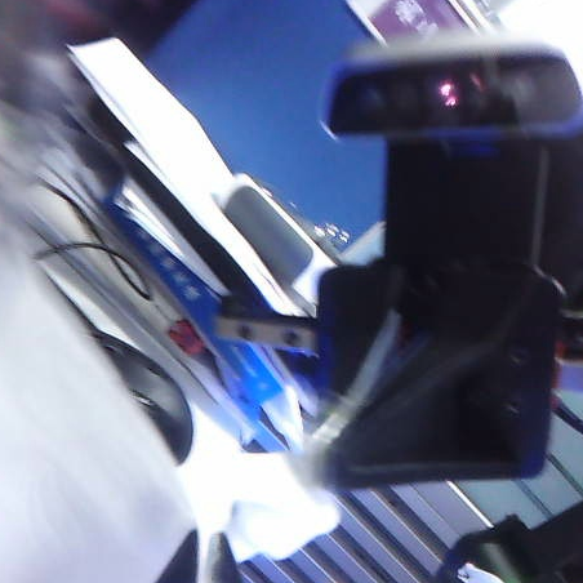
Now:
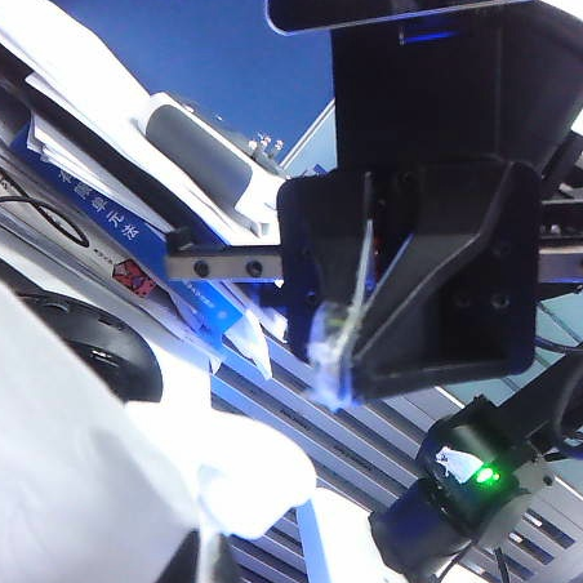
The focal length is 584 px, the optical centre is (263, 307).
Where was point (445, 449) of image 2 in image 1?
[468, 565]
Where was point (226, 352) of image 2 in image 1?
[258, 426]
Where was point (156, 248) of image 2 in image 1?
[210, 308]
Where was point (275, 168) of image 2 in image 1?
[337, 256]
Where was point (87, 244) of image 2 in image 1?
[150, 298]
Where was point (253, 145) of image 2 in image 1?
[320, 232]
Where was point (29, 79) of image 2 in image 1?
[129, 145]
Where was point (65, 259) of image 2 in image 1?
[126, 309]
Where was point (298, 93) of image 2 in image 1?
[370, 193]
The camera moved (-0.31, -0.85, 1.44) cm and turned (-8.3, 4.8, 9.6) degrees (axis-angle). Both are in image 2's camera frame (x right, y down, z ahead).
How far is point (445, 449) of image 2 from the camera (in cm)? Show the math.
Same point in image 1: (468, 565)
Lens distortion: small
Corrected for the turn = (468, 565) rotated by (8.3, -4.8, -9.6) degrees = (437, 434)
Parallax in y = 434 − 449 = -15 px
Pixels from centre = 434 − 307 = 127 px
Depth = (focal length × move down − pixels from centre × move ahead) / parallax = (584 × (-0.85) − 127 × 1.44) / (-15) = (-496.4 − 182.88) / (-15) = -679.28 / (-15) = 45.3 cm
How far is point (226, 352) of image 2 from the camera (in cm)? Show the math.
Same point in image 1: (258, 426)
Lens distortion: small
Corrected for the turn = (258, 426) rotated by (8.3, -4.8, -9.6) degrees = (222, 344)
Parallax in y = 344 − 352 = -8 px, too small to triangulate
Depth ≈ 55.2 cm
